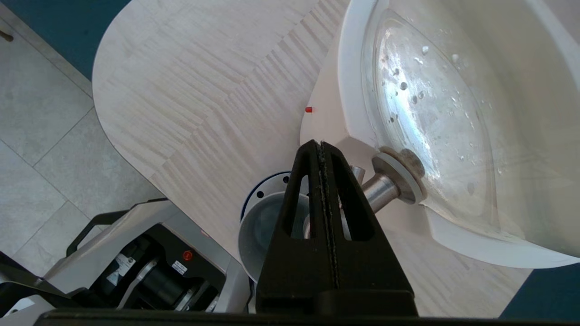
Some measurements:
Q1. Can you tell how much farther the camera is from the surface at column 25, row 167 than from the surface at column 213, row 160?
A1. Roughly 0.724 metres.

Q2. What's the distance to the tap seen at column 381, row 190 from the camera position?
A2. Roughly 0.145 metres.

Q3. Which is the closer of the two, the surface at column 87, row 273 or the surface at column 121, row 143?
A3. The surface at column 121, row 143.

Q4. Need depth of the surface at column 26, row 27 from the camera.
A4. Roughly 1.159 metres.

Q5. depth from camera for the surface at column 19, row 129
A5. Roughly 1.122 metres.

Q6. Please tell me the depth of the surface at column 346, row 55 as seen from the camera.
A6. Roughly 0.158 metres.

